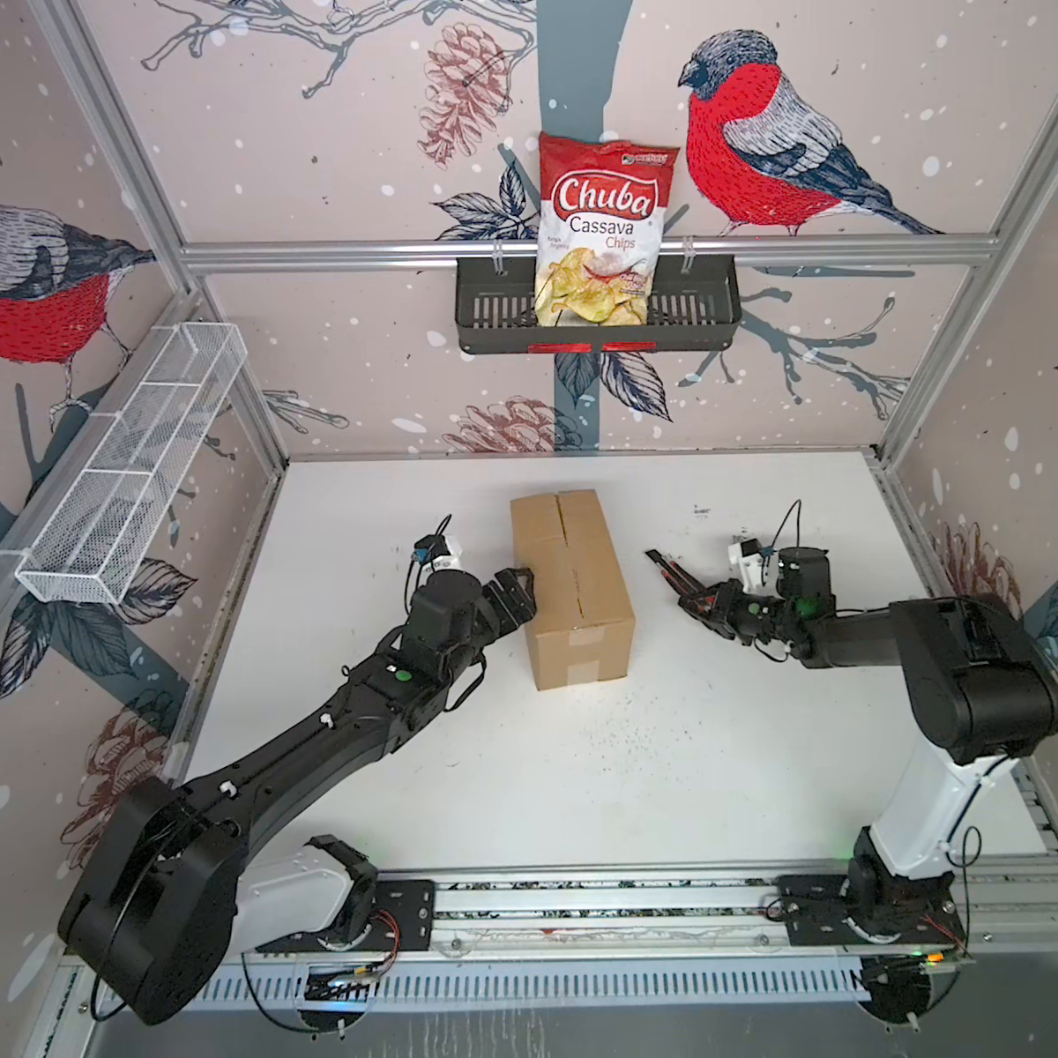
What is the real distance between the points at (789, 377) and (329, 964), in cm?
110.6
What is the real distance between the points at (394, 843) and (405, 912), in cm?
8.8
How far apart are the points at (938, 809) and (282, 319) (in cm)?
109.4
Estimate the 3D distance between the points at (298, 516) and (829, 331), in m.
0.98
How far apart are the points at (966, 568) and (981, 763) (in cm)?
62.5
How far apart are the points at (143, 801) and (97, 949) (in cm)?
9.0
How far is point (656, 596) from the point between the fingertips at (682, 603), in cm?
6.1
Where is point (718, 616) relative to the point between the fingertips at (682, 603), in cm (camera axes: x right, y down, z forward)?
2.8, 0.3, -10.2
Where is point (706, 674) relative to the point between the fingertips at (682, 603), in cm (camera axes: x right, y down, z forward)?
2.9, 10.0, -2.9
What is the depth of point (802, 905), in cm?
74.6
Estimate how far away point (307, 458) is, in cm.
126.5
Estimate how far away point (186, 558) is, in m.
0.99
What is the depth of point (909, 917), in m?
0.69
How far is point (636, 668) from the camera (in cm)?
94.7
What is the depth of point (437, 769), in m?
0.86
